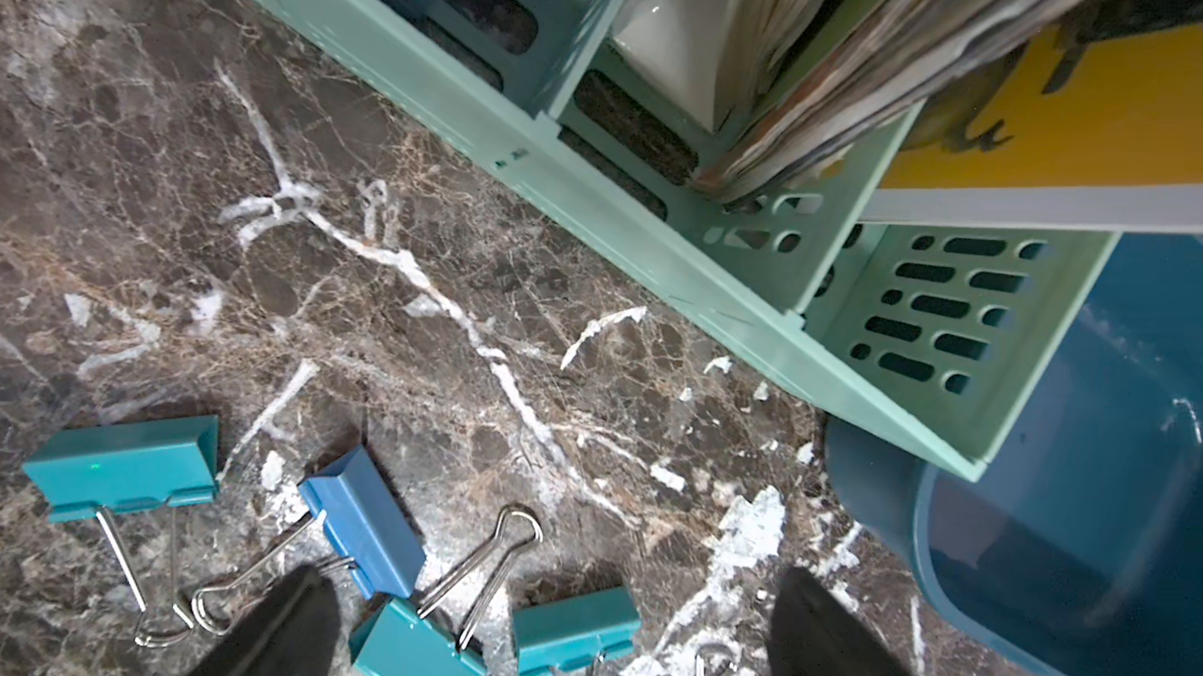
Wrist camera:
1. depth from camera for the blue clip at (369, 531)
around 20.0 centimetres
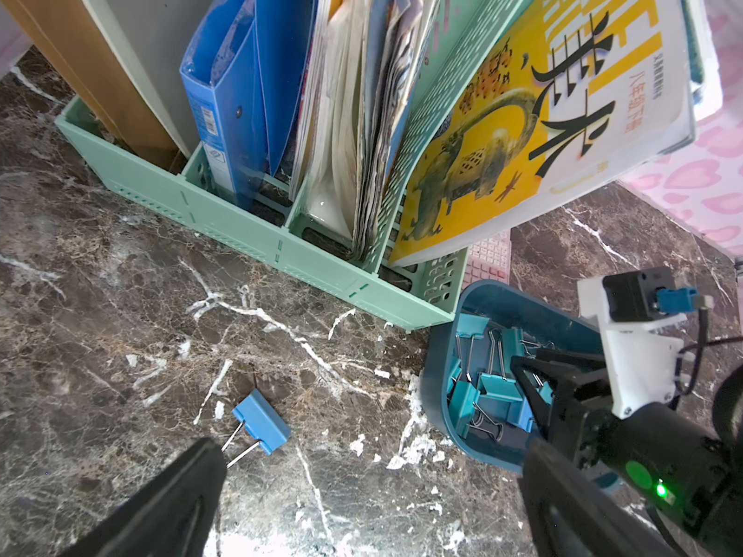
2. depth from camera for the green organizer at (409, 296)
around 27.0 centimetres
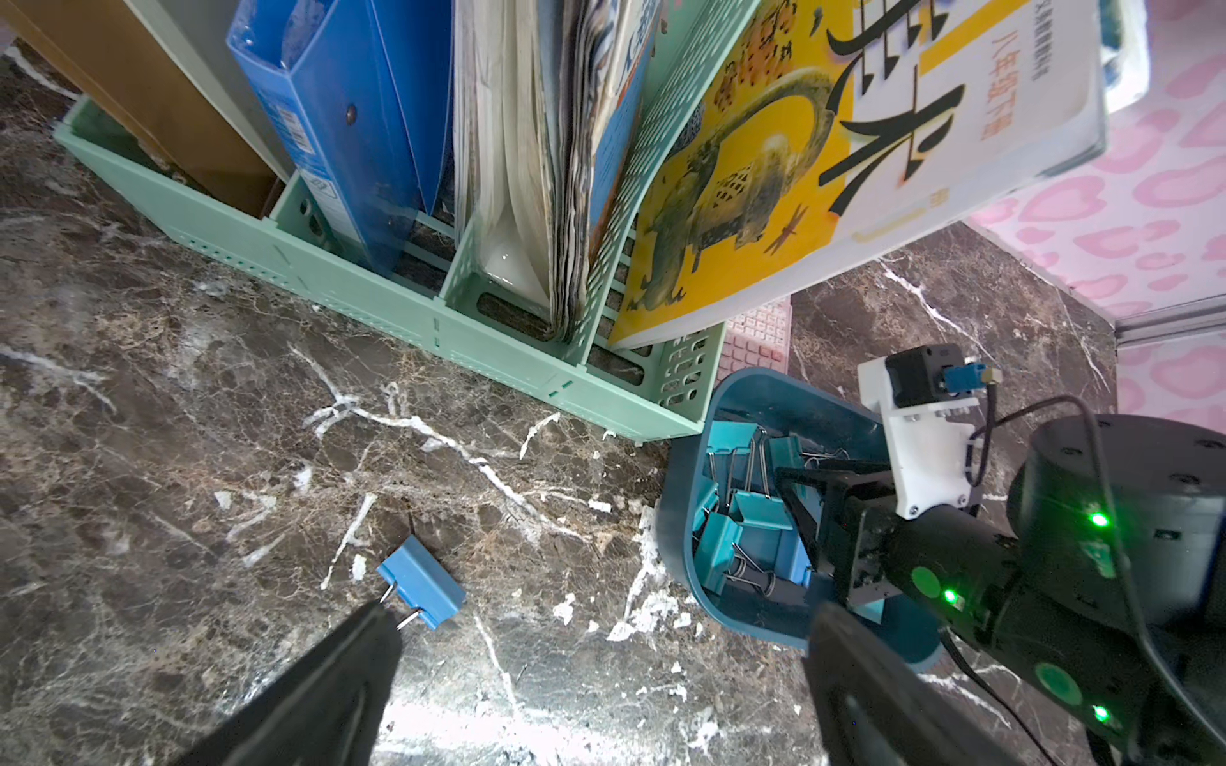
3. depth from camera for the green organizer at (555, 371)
around 24.2 centimetres
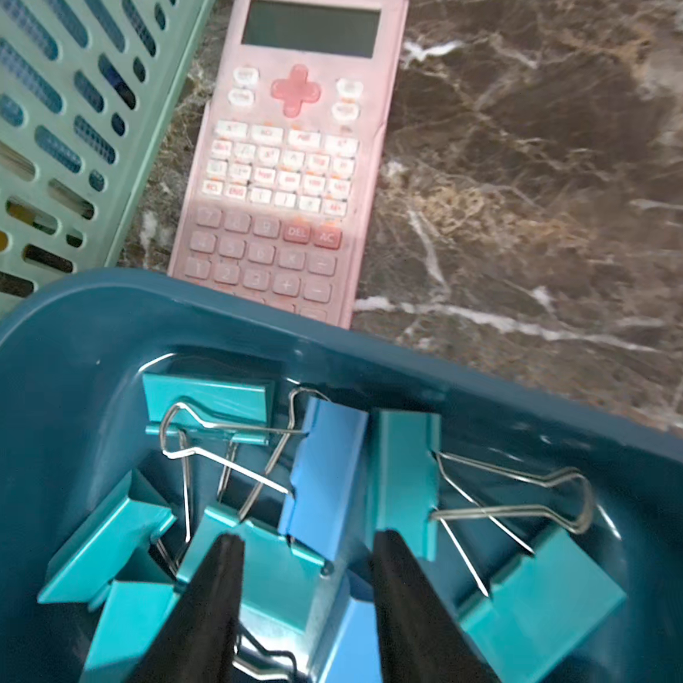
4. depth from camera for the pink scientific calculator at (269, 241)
around 16.6 centimetres
